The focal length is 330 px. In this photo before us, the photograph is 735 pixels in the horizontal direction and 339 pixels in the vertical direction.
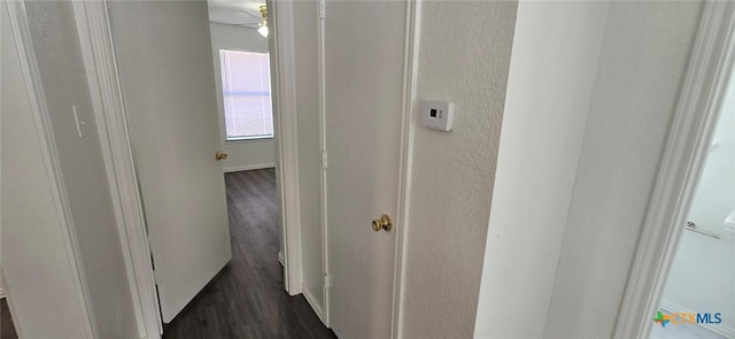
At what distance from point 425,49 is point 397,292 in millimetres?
885

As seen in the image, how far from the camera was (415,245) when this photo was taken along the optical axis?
3.80 ft

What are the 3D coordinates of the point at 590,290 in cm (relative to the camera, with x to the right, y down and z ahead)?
(75, 40, 111)

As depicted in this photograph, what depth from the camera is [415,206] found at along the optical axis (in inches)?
44.3

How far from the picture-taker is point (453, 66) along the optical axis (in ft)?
2.96

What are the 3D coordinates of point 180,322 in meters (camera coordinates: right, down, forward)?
(-1.14, 0.93, 2.04)

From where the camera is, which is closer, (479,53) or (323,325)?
(479,53)

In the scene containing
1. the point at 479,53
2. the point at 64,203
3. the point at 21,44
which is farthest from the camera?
the point at 64,203

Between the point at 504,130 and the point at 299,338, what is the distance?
1.73 m

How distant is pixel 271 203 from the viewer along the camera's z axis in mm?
4109

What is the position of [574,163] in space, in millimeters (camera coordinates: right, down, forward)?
(661, -18, 1062)

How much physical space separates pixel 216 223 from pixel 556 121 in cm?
229

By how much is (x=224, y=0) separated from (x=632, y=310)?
4270mm

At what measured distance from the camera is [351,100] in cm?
143

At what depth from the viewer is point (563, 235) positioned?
114 centimetres

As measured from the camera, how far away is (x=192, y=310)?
2135 millimetres

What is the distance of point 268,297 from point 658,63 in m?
2.34

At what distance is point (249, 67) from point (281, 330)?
15.0 ft

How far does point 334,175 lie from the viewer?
65.8 inches

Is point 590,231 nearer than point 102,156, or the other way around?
point 590,231

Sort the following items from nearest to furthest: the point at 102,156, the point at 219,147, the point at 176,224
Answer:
the point at 102,156 < the point at 176,224 < the point at 219,147

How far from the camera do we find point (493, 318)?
1.00 meters
